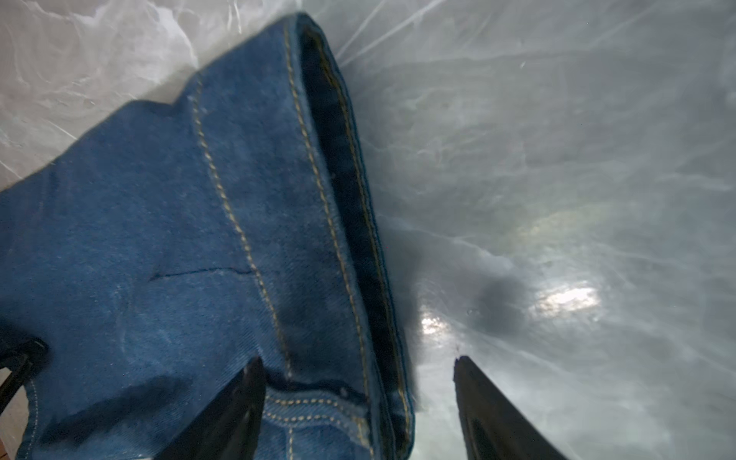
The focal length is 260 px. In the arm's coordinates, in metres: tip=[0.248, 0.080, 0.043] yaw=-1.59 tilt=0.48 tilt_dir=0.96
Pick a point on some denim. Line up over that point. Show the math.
Denim: at (246, 269)
Where the gripper would land: (379, 329)
Error right in the image ≈ -0.052 m
Error up in the image ≈ 0.028 m
Image right, in the arm's axes = (cos(yaw), sin(yaw)) = (cos(-1.59), sin(-1.59)) = (-0.019, -1.000)
Image up, in the arm's axes = (-sin(yaw), cos(yaw)) = (1.000, -0.019)
Move = error right × image right + error up × image up = -0.052 × (-0.019, -1.000) + 0.028 × (1.000, -0.019) = (0.029, 0.051) m
Goal = tip + move = (0.248, 0.080) + (0.029, 0.051) = (0.277, 0.131) m
Length of the move = √(0.029² + 0.051²) = 0.059 m
Lined up before moving (within 0.02 m)? 0.059 ≥ 0.02, so no
